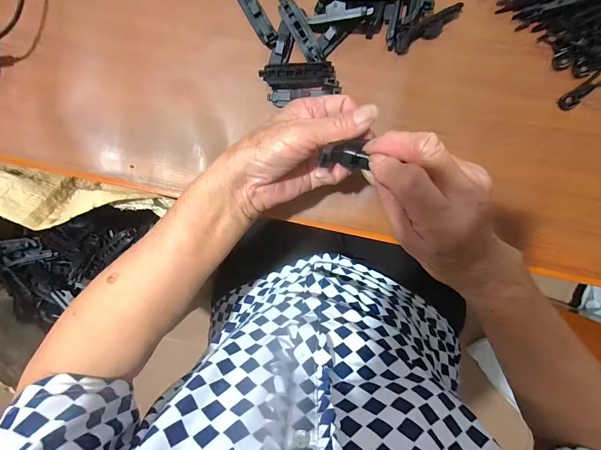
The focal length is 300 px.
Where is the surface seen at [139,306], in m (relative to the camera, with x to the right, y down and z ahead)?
(-0.125, 0.063, 0.233)

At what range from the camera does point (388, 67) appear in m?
0.324

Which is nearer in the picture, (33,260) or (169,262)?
(169,262)

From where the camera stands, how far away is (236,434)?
0.210m

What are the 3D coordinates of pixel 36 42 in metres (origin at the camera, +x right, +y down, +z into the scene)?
(-0.286, -0.197, 0.318)

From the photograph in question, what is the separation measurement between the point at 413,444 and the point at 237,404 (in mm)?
128

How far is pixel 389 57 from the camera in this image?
32.2cm

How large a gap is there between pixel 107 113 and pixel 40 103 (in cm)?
7.5

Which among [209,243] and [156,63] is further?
[156,63]

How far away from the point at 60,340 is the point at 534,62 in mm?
509

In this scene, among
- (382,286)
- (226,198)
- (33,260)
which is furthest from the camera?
(33,260)

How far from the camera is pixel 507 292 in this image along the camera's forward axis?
23.3cm

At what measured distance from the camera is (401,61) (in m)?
0.322

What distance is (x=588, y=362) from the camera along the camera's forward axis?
0.243 m

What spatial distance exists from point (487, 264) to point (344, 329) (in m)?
0.143

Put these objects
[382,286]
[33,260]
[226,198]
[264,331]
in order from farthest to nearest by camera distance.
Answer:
[33,260]
[382,286]
[264,331]
[226,198]

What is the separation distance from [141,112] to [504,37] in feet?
1.293

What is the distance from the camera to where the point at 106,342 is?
0.756ft

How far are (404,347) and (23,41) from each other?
514mm

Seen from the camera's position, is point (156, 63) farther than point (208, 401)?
Yes

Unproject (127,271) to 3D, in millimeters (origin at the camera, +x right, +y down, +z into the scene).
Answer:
(-135, 36, 232)

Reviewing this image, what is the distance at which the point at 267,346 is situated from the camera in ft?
0.931

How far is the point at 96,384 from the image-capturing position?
0.227 meters
